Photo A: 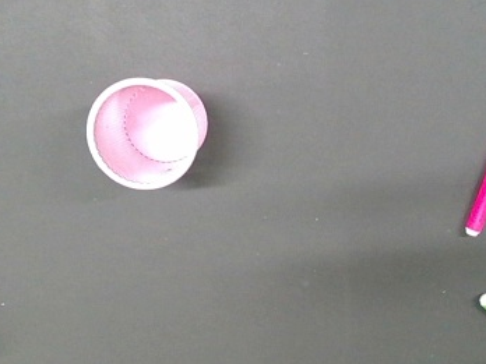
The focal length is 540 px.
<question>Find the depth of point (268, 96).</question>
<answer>52.9 centimetres</answer>
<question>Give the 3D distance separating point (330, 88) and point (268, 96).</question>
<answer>6.0 centimetres</answer>
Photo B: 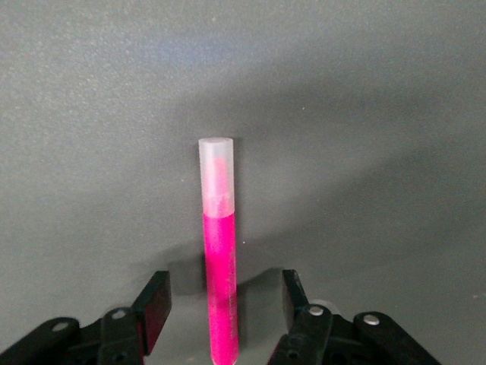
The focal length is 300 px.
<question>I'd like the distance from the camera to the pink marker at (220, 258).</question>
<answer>14.7 centimetres</answer>
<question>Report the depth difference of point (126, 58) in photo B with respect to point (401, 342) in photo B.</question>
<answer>3.5 centimetres</answer>
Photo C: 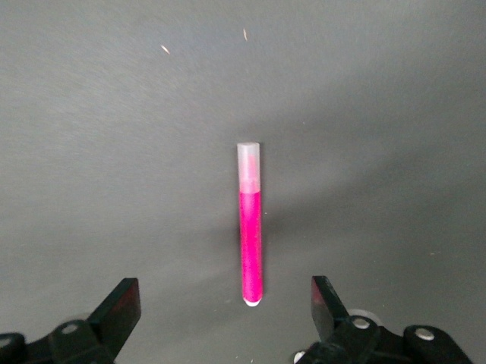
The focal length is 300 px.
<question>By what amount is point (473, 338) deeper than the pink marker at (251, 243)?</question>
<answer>4.1 centimetres</answer>
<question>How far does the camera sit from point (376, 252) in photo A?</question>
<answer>55.6 centimetres</answer>
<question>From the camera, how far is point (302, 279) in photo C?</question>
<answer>24.9 centimetres</answer>
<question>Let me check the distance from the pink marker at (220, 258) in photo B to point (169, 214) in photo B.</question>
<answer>3.4 centimetres</answer>
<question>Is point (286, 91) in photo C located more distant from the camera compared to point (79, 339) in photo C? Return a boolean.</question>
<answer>true</answer>
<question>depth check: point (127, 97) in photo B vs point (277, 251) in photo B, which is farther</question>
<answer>point (277, 251) in photo B</answer>
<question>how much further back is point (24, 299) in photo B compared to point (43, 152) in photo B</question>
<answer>2.4 centimetres</answer>
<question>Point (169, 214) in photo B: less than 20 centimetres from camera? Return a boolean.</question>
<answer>true</answer>
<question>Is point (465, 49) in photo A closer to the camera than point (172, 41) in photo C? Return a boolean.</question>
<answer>false</answer>
